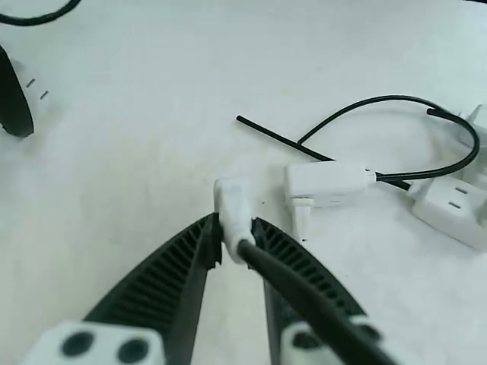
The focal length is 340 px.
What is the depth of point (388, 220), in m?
0.224
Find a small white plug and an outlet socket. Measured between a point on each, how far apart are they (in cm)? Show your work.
Small white plug: at (230, 201), depth ≈ 13.8 cm
Outlet socket: at (453, 201), depth ≈ 20.9 cm
Offset in the image plane ≈ 13.2 cm
Depth offset = 20.9 − 13.8 = 7.1 cm
Straight-line distance = √(offset in the image plane² + depth offset²) = √(13.2² + 7.1²) = 15.0 cm
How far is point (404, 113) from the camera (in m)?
0.271
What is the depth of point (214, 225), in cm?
13.2
